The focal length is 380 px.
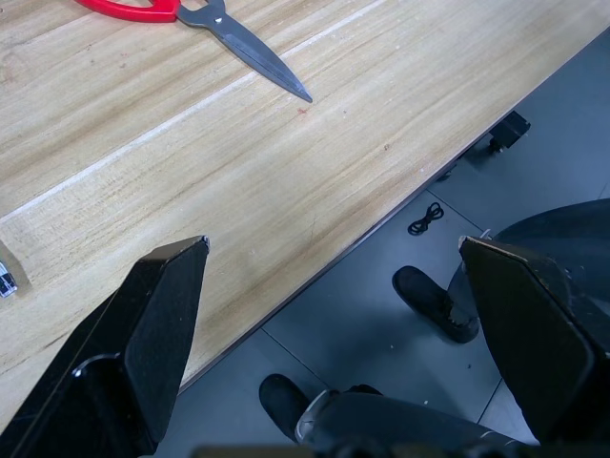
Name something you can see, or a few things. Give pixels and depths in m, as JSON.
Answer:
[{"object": "scissor blades", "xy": [249, 52], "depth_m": 0.223}]

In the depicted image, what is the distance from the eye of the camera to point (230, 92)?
0.215 meters

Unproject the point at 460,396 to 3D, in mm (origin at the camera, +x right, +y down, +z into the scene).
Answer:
(298, 319, 715)

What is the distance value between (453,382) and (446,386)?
0.017 m

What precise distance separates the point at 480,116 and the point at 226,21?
166 millimetres

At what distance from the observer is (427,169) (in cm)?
21.7

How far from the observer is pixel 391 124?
22.4 cm

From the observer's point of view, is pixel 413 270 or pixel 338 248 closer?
pixel 338 248

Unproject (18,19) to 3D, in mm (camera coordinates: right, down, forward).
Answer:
(-164, -121, 214)

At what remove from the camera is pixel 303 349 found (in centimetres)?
72.0

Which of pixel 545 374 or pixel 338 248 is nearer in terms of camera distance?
pixel 545 374

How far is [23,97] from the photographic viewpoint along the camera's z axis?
198mm

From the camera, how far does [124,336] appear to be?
0.061 meters

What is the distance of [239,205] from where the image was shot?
19.5cm

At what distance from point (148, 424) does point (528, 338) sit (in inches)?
2.92

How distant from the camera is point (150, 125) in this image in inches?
7.96

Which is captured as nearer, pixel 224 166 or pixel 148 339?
pixel 148 339

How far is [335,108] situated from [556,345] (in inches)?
7.18
